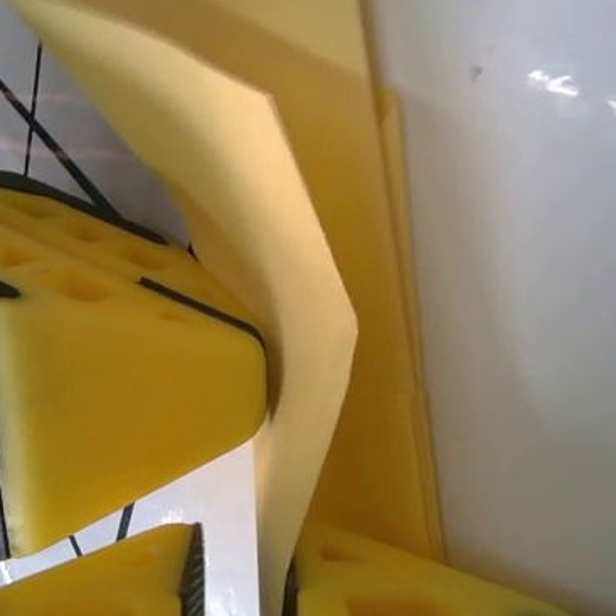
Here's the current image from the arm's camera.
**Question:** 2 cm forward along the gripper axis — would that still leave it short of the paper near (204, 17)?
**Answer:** yes

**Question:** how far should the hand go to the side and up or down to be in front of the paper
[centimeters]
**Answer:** left 0.6 cm, up 6.6 cm

